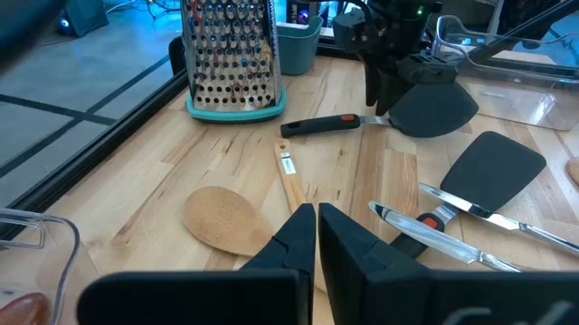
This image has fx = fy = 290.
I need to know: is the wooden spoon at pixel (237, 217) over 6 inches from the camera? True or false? true
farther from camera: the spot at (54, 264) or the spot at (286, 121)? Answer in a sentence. Out of the spot at (54, 264) and the spot at (286, 121), the one further from the camera is the spot at (286, 121).
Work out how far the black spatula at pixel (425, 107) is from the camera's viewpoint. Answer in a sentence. The black spatula at pixel (425, 107) appears at a camera distance of 17.8 inches.
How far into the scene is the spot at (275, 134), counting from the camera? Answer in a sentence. The spot at (275, 134) appears at a camera distance of 17.2 inches.
